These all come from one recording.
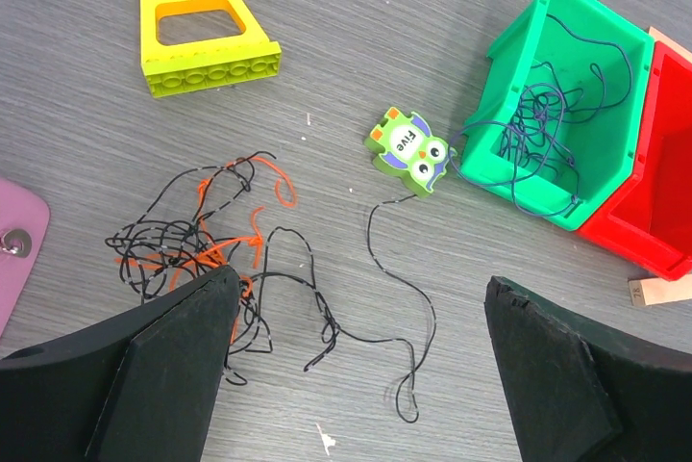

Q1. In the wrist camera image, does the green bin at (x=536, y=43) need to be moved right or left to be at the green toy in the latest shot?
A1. Left.

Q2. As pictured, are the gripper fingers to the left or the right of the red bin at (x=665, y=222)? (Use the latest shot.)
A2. Left.

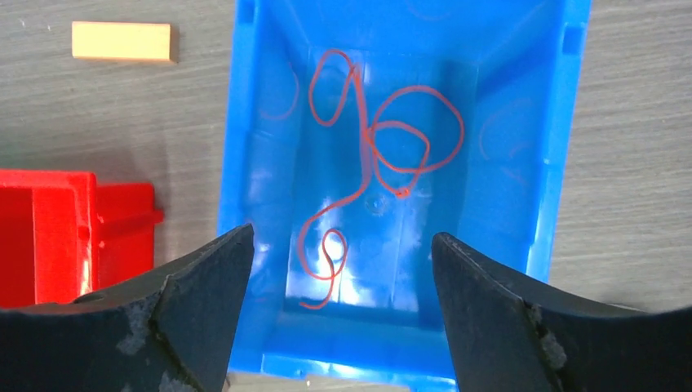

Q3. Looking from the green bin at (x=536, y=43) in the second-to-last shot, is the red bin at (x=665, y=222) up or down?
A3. Down.

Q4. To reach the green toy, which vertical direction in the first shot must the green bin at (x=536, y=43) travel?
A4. Down.

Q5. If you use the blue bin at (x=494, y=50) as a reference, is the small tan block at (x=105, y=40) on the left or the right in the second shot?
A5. Left.

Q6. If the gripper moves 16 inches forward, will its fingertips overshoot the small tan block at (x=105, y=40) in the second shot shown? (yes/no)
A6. Yes.

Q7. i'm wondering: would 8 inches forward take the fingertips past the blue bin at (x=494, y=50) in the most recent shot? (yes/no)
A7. Yes.

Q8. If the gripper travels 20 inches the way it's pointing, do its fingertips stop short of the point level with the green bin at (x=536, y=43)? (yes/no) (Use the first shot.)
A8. No.

